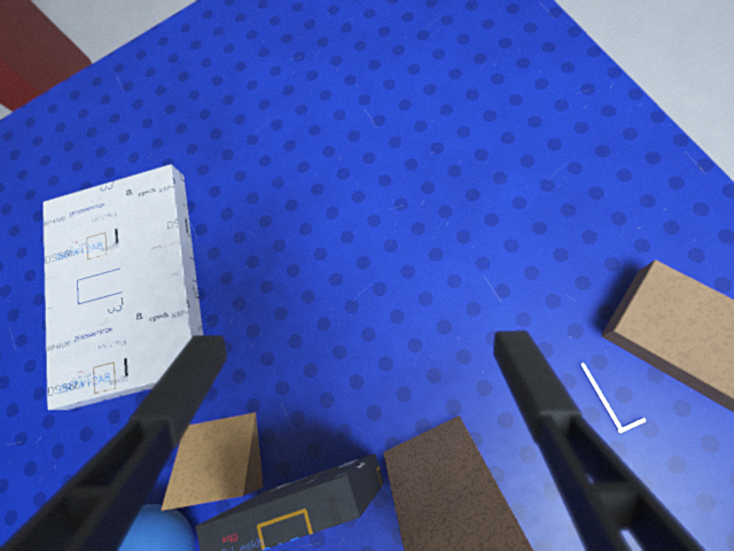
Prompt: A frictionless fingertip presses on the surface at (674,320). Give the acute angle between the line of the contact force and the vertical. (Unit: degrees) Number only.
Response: 0

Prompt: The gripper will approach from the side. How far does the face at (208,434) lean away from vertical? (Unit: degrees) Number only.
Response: 55

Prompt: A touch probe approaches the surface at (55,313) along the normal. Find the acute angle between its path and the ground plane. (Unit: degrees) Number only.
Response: 90

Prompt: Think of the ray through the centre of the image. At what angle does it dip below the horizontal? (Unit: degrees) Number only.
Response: 72

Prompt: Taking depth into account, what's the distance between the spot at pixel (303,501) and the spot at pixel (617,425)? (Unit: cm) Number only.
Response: 24

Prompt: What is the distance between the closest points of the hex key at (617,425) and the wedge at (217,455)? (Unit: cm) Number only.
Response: 26

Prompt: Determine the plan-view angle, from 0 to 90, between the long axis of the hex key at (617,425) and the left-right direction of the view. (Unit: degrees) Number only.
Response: 66

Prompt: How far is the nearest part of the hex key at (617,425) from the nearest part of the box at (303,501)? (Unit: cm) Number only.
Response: 17

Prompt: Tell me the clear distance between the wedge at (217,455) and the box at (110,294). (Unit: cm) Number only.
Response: 4

